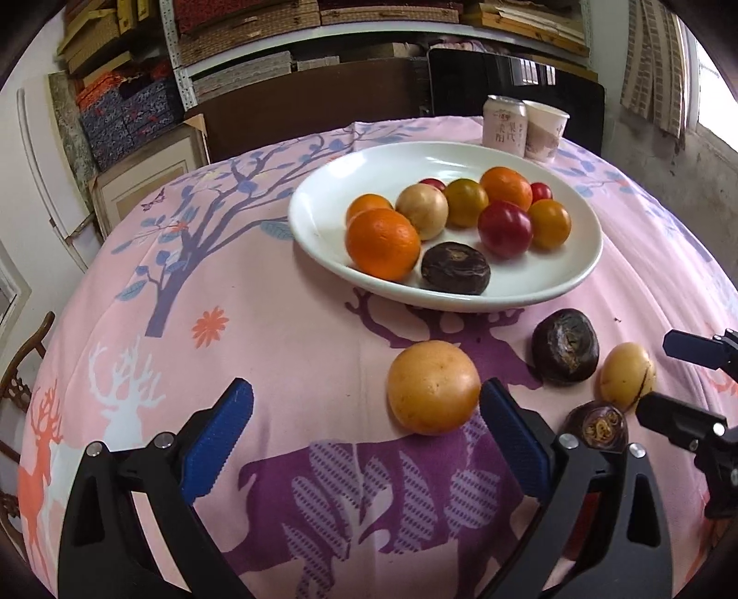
Compute the depth of the yellow round fruit at 432,388 in camera coordinates.
10.7 centimeters

How far does the camera sit from the white plate at 332,184?
24.9 centimeters

Depth of the pink tablecloth at 286,332 from the viewer?
16.8 centimeters

Please give distance of pixel 354,474 from the white plate at 332,184.
23.5 centimeters

Can you see whether pixel 497,76 or pixel 487,149 is farther from the camera?
Pixel 497,76

Give me the range from the camera to pixel 269,196.
30.0 centimeters

